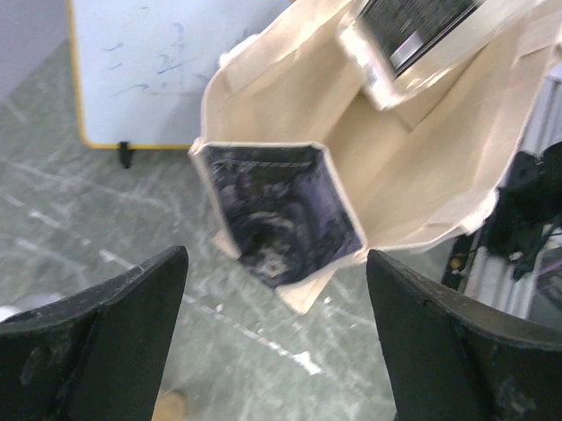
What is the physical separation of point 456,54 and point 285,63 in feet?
0.448

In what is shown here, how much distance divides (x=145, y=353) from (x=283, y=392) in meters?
0.364

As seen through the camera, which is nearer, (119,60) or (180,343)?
(180,343)

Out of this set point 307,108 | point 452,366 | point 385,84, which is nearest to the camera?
point 452,366

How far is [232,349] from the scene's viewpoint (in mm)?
437

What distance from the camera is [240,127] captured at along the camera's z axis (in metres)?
0.294

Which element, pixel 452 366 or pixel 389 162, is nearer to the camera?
pixel 452 366

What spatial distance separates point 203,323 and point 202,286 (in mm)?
47

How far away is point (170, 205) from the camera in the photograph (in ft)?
1.627

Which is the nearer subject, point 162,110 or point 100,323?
point 100,323

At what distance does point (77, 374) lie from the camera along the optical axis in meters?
0.074

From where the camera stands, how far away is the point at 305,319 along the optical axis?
1.504 feet

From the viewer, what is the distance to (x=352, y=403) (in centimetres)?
42.8

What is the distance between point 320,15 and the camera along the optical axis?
0.925 feet

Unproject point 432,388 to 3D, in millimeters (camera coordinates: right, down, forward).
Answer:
(37, 43, 84)

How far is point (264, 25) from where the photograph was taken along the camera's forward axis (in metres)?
0.477

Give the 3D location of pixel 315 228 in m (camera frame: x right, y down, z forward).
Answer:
(0.029, 0.015, 0.297)

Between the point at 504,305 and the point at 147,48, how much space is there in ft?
1.984

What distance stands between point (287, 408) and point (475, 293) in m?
0.302

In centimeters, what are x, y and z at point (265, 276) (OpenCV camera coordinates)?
(-2.1, 8.7, 46.2)

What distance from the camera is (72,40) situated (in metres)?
0.454

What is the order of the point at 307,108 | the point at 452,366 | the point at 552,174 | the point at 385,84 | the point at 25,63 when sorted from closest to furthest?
the point at 452,366, the point at 385,84, the point at 307,108, the point at 552,174, the point at 25,63
